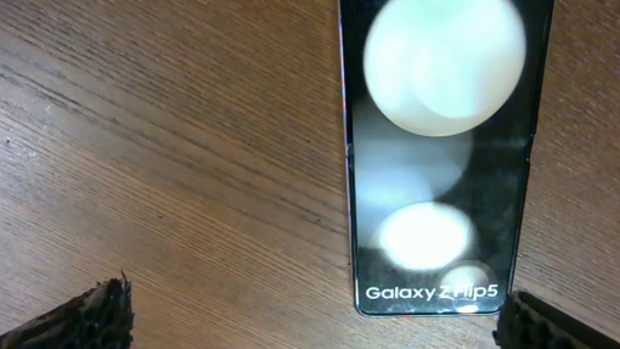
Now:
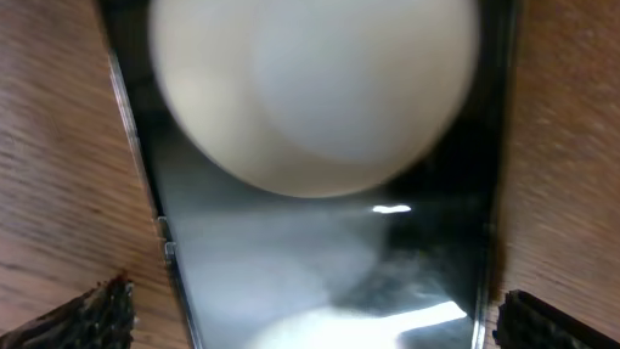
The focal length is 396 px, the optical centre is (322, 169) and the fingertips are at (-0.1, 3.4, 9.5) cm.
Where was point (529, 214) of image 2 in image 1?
[550, 155]
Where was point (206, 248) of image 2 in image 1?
[369, 159]
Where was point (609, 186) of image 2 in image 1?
[599, 141]
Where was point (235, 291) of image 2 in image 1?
[380, 187]
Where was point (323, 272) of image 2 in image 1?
[431, 180]
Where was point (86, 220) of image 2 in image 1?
[301, 146]
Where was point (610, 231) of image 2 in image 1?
[601, 169]
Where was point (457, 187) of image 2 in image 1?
[511, 133]
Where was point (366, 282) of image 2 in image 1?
[453, 190]
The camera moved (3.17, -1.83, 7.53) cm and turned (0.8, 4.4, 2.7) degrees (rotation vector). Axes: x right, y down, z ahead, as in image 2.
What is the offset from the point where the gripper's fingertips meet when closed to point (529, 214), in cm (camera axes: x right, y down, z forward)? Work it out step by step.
In image 1: (550, 155)
Lens distortion: small
With the camera's turn undone = (550, 155) rotated by (-0.8, -4.4, -2.7) degrees = (510, 151)
Shift in y = 151 - 214 = -63 px
Pixels from centre = 151 - 169 = -18 px
Depth = (focal length * move down - pixels from centre * move ahead) / shift = (396 * (-1.83) - (-18) * 7.53) / (-63) = (-724.68 - (-135.54)) / (-63) = -589.14 / (-63) = 9.4 cm
Right of the camera = (x - centre x) * depth / focal length = (529 - 322) * 9.4 / 396 = 4.9 cm
Down from the camera = (y - centre y) * depth / focal length = (214 - 169) * 9.4 / 396 = 1.1 cm
Offset = (right, down, depth) - fingertips = (4.9, 1.1, 9.4) - (-0.1, 3.4, 9.5) = (5.0, -2.3, -0.1) cm
Is that point where the fingertips would close? no
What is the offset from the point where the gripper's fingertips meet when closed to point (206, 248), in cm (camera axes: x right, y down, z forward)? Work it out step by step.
In image 1: (369, 159)
Lens distortion: small
With the camera's turn undone = (369, 159) rotated by (-0.8, -4.4, -2.7) degrees = (338, 163)
Shift in x = 338 - 206 = 132 px
Pixels from centre = 338 - 322 = 16 px
Depth = (focal length * move right - pixels from centre * move ahead) / shift = (396 * 3.17 - 16 * 7.53) / 132 = (1255.32 - 120.48) / 132 = 1134.84 / 132 = 8.6 cm
Right of the camera = (x - centre x) * depth / focal length = (206 - 322) * 8.6 / 396 = -2.5 cm
Down from the camera = (y - centre y) * depth / focal length = (248 - 169) * 8.6 / 396 = 1.7 cm
Offset = (right, down, depth) - fingertips = (-2.5, 1.7, 8.6) - (-0.1, 3.4, 9.5) = (-2.4, -1.7, -0.9) cm
Is that point where the fingertips would close? no
